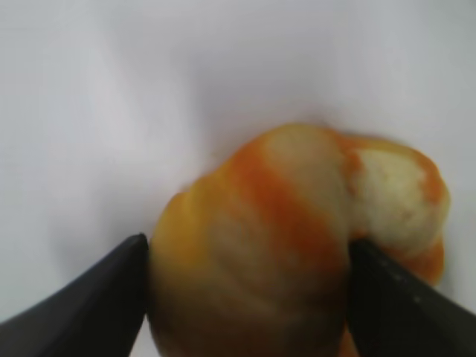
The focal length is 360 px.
> Which direction and how far sideways to align the fingertips with the croissant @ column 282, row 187?
right by 1.0 cm
> What is the distance between the camera and the croissant?
10.1 cm
